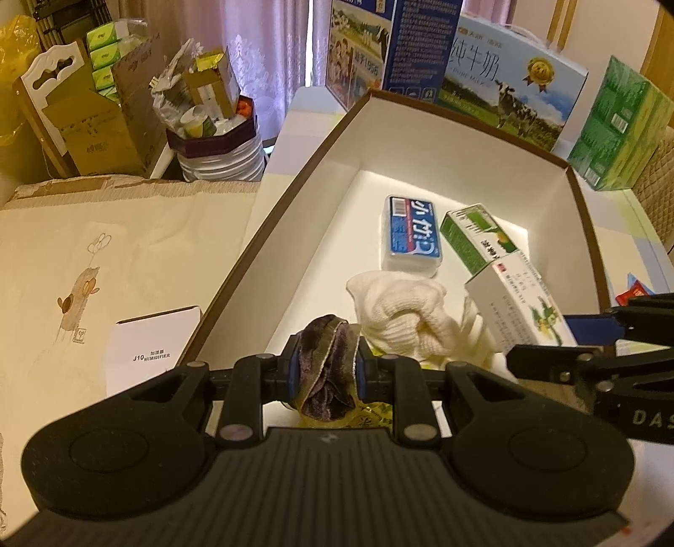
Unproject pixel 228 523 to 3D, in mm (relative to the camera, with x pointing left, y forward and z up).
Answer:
(16, 35, -41)

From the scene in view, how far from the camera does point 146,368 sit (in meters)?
0.30

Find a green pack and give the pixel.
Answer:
(619, 130)

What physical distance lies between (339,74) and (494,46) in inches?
10.67

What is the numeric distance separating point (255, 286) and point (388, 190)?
242 mm

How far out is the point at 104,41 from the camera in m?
0.66

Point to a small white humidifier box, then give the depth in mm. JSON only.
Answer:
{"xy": [148, 349], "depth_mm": 319}

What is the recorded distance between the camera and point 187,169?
92.1 cm

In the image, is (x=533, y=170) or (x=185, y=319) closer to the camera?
(x=533, y=170)

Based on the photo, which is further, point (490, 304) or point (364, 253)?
point (364, 253)

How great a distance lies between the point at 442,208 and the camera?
14.25 inches

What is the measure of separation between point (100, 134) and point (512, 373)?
1.03 metres

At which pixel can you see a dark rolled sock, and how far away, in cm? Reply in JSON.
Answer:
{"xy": [327, 379], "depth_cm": 12.1}

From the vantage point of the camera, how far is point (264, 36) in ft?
3.58

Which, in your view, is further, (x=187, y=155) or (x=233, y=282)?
(x=187, y=155)

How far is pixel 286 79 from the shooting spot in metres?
1.27

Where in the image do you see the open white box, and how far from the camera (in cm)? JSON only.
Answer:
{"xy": [295, 235], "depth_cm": 23.5}

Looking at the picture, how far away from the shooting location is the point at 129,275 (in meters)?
0.60

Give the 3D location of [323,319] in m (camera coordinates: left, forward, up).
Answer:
(0.003, 0.143, -0.025)

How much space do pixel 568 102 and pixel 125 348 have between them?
718 millimetres

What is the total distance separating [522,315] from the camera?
138 millimetres
